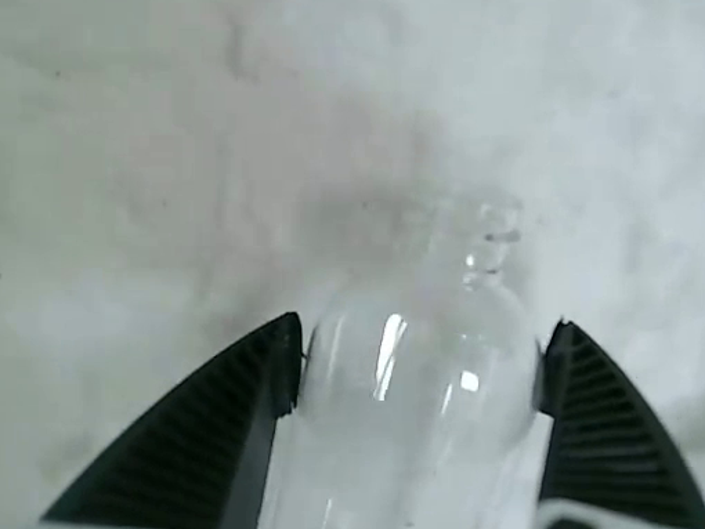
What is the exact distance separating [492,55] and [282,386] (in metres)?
0.085

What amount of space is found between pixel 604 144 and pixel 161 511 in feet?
0.387

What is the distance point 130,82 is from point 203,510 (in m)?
0.097

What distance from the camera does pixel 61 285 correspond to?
152 mm

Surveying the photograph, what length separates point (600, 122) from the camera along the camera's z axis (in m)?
0.141

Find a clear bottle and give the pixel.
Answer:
(411,392)

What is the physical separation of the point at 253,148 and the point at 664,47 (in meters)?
0.094

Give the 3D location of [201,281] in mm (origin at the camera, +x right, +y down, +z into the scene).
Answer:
(-37, 4, 151)

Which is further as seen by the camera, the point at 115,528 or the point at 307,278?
the point at 307,278

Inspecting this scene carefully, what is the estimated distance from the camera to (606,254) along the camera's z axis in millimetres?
148

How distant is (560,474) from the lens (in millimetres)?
92

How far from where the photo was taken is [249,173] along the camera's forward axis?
0.476 ft

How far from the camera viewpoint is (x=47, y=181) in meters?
0.146

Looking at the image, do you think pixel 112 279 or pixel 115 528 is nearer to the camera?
pixel 115 528

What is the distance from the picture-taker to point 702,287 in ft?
0.489

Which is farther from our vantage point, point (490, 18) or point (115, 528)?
point (490, 18)

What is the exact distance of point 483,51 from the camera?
138 millimetres

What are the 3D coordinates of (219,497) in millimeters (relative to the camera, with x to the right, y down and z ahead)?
(-19, 34, 90)
